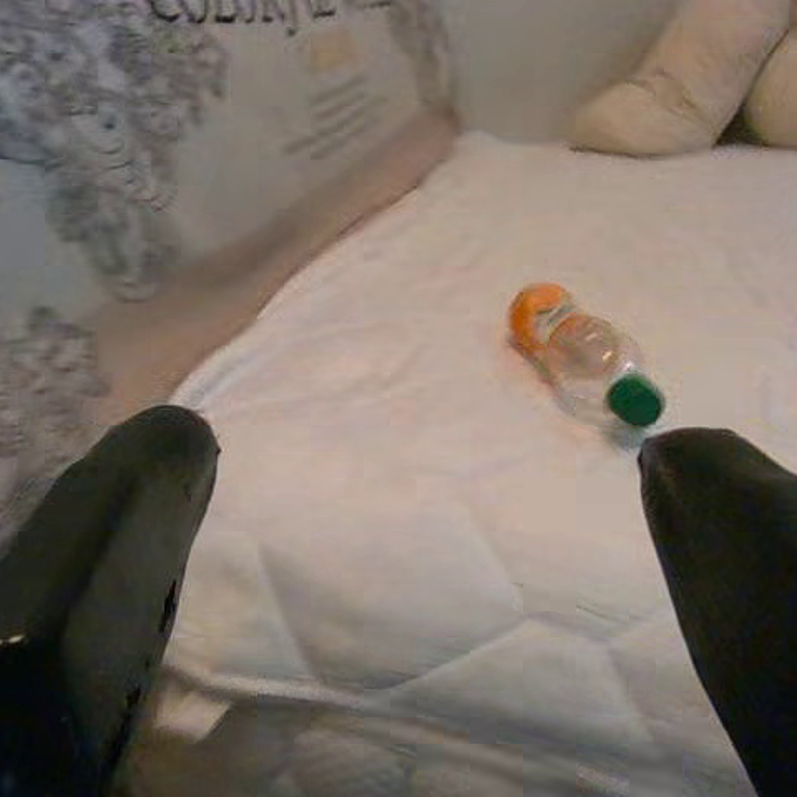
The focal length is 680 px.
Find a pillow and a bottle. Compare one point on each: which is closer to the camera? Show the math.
Pillow: at (686, 92), depth ≈ 110.9 cm
Bottle: at (593, 369), depth ≈ 47.3 cm
Comparison: 47.3 < 110.9
Closer to the camera: bottle
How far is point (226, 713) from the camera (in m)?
0.386
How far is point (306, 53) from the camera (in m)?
0.787
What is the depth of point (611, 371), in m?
0.457
